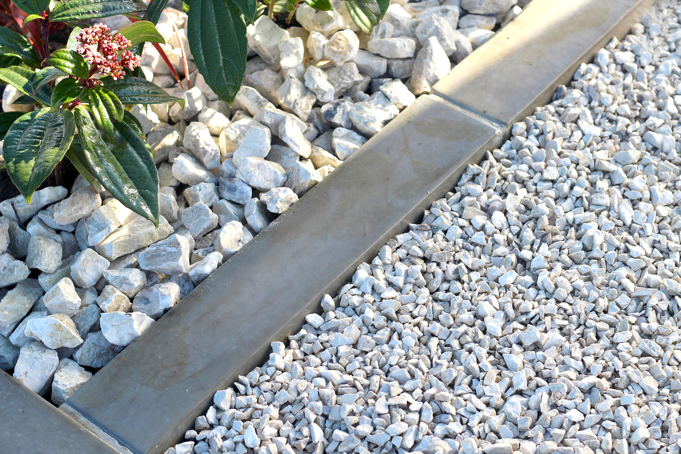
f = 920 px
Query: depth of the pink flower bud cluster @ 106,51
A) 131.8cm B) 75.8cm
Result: B
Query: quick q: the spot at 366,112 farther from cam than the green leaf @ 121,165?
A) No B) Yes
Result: B
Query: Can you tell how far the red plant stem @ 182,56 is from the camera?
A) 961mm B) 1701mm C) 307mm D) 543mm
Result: A
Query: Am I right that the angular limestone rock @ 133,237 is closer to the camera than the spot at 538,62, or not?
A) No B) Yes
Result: B
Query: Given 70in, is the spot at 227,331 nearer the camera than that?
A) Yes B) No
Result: A
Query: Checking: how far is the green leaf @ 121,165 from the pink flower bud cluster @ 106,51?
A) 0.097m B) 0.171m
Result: A
